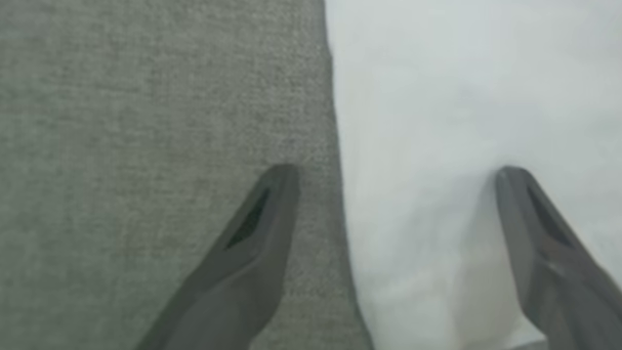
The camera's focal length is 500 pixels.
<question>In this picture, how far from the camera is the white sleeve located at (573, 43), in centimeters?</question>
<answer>Roughly 10.8 centimeters.</answer>
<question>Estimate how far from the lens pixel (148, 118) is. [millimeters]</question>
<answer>101 millimeters, roughly.</answer>
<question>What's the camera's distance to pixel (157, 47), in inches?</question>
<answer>Approximately 4.0 inches.</answer>
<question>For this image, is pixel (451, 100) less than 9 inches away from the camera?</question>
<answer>Yes</answer>
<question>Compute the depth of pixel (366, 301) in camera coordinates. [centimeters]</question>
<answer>About 10.3 centimeters.</answer>
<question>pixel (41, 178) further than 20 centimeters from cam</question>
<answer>No</answer>
